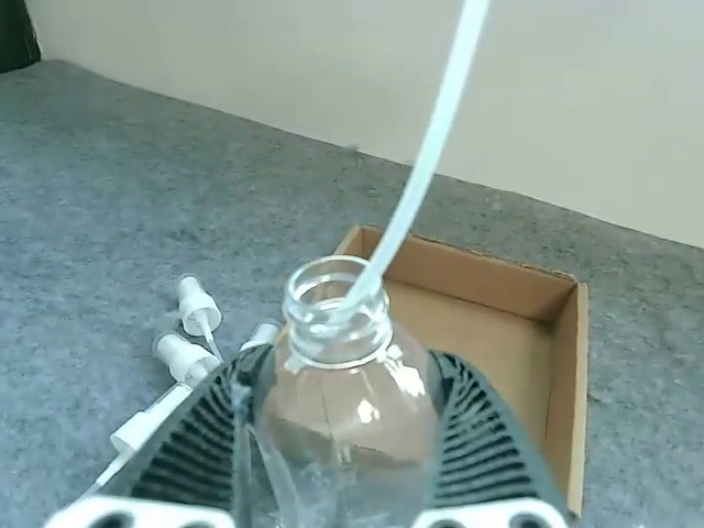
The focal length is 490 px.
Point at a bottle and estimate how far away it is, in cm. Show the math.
Position in the image: (348, 396)
Opposite edges: (254, 392), (440, 392)
Apparent size = 440 - 254 = 186 px
Physical size: about 3.9 cm
Depth = focal length * physical size / apparent size = 490 * 3.9 / 186 = 10.3 cm
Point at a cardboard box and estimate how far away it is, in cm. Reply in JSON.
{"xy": [512, 318], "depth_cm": 33.6}
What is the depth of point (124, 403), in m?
0.271
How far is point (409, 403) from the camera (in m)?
0.099
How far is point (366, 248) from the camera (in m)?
0.348
